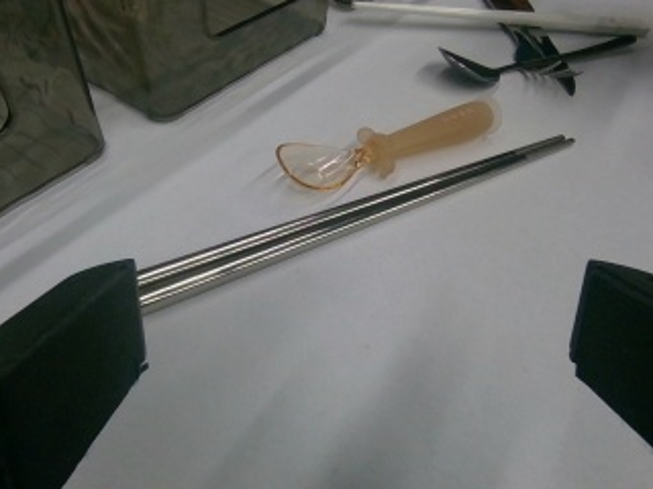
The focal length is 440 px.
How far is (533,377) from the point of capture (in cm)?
15.5

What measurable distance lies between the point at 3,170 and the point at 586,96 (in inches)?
12.64

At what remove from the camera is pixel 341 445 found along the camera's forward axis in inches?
5.22

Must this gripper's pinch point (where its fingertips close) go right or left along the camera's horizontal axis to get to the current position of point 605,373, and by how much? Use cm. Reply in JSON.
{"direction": "right", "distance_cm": 4.1}

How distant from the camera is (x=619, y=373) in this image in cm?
7.4

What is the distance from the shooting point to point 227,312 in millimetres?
156

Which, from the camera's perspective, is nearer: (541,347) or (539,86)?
(541,347)

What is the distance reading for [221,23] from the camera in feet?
0.701

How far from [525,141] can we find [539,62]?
9.4 cm

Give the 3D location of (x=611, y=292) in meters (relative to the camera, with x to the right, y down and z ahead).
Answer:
(0.047, 0.008, 0.075)

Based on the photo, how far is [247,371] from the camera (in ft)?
0.470

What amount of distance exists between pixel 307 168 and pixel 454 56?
0.131 metres

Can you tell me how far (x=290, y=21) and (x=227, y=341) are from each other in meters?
0.200

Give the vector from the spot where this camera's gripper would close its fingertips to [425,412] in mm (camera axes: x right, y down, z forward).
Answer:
(25, 46, 28)

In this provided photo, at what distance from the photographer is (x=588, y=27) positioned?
1.130 ft

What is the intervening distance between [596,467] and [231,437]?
0.368ft

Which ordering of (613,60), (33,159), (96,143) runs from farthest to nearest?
(613,60) > (96,143) > (33,159)

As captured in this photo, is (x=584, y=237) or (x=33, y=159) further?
(x=584, y=237)

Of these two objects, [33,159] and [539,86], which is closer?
[33,159]

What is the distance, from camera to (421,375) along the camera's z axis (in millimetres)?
150

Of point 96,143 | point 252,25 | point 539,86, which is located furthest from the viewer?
point 539,86

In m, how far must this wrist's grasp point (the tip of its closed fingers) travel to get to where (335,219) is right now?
0.079

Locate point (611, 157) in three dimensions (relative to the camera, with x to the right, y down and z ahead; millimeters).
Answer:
(156, -48, 245)

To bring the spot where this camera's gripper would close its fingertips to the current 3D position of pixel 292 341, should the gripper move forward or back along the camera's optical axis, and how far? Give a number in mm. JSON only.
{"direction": "forward", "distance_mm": 38}

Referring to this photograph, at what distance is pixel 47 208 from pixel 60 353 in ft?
0.460

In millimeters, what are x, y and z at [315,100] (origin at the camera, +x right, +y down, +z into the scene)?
(-6, -80, 245)

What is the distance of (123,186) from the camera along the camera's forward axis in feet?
0.618
